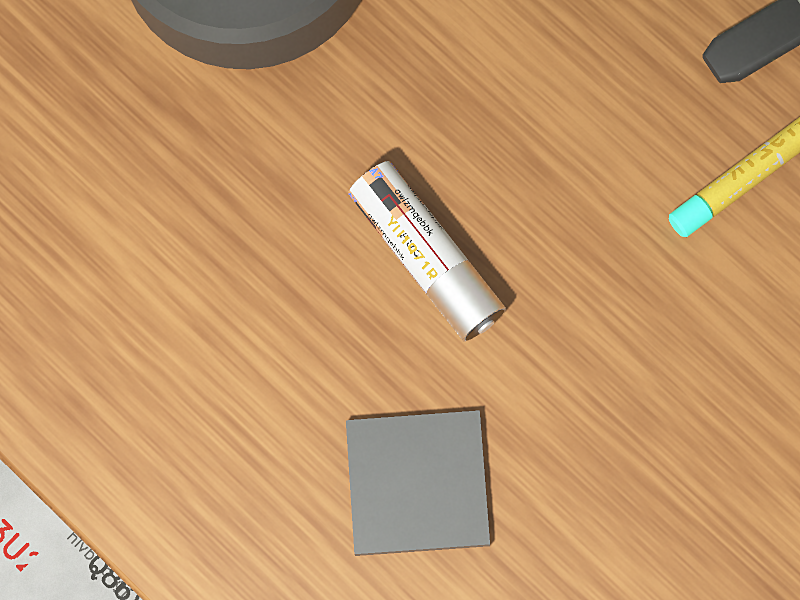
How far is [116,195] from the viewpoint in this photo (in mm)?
808

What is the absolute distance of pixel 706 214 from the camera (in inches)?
31.11

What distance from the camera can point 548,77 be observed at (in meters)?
0.812

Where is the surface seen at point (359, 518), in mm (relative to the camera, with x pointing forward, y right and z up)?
(775, -13, -73)

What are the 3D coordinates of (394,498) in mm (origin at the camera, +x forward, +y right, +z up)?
(776, -2, -66)

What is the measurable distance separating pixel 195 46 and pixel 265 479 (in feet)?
0.491

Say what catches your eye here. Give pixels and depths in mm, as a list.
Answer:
- tile (417,483): 777 mm

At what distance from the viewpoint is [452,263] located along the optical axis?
780 millimetres

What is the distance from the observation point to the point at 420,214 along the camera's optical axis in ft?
2.577

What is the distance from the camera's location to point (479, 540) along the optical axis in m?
0.772

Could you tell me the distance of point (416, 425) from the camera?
78.1 cm

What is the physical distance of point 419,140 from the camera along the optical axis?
2.653 feet

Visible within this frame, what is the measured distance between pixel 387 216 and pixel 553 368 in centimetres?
7.6

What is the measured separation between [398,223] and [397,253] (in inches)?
0.42

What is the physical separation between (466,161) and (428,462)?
0.350ft
